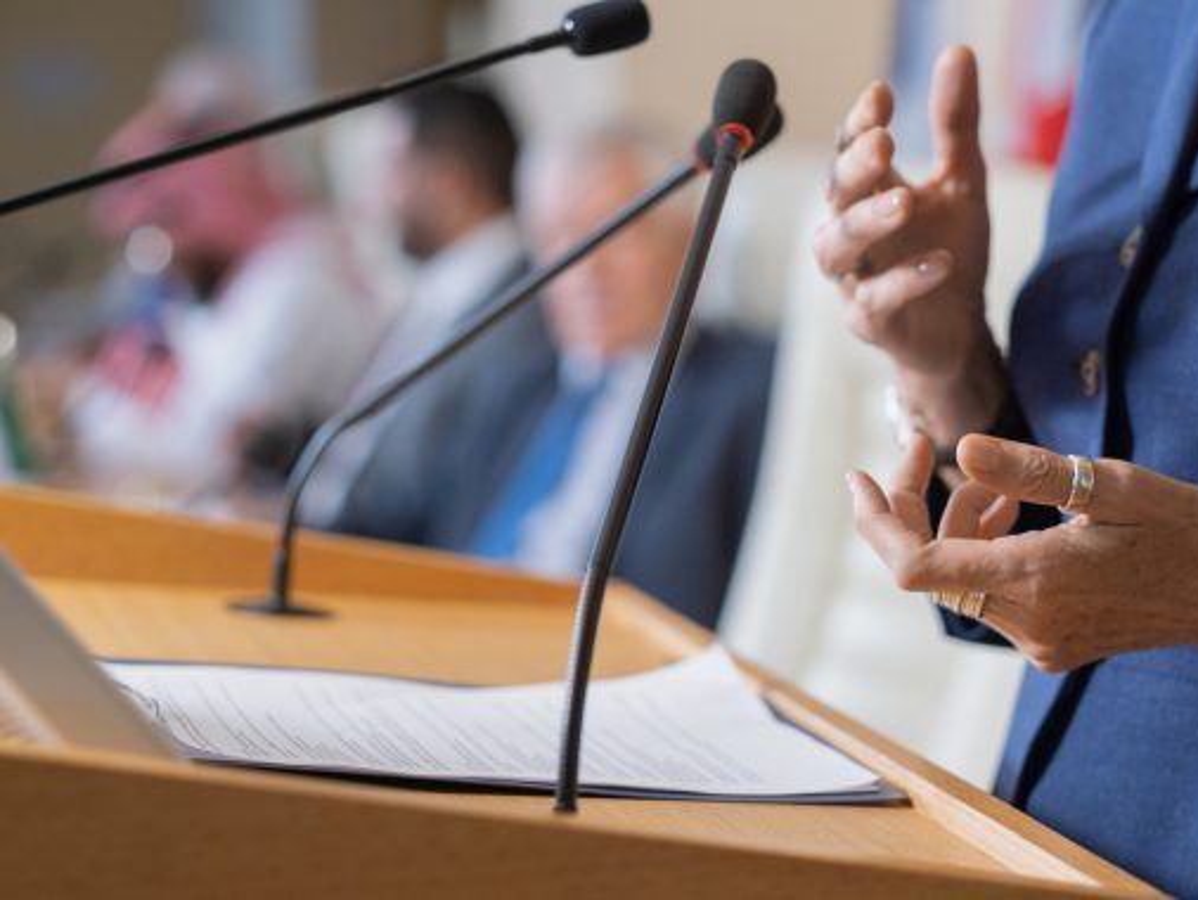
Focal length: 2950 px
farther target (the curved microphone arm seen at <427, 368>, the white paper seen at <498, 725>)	The curved microphone arm.
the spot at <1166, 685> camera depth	4ft.
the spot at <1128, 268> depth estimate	4ft.
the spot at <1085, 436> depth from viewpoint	4ft.
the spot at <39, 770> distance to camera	3ft.
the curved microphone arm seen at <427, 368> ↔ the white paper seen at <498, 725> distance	1ft.
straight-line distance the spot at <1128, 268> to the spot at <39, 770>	2ft.
